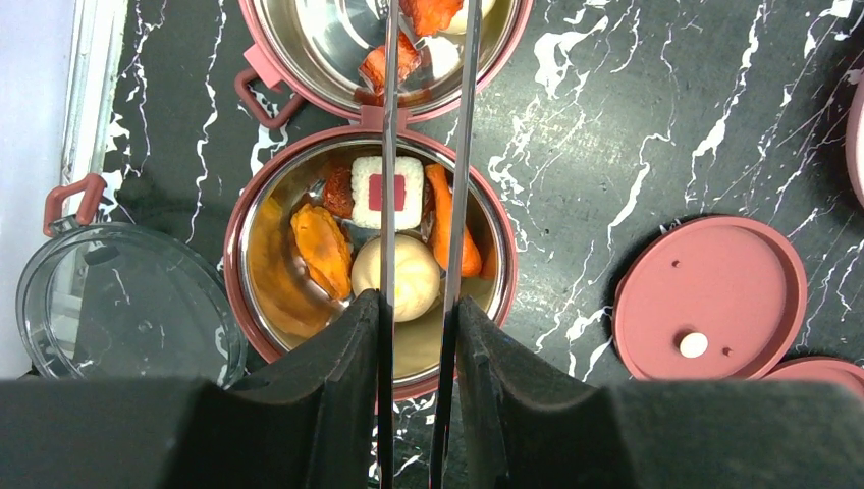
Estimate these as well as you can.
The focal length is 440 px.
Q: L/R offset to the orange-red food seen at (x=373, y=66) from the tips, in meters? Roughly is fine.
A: Around 0.03 meters to the left.
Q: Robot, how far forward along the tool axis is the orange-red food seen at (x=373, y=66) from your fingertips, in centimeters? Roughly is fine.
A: Approx. 16 centimeters.
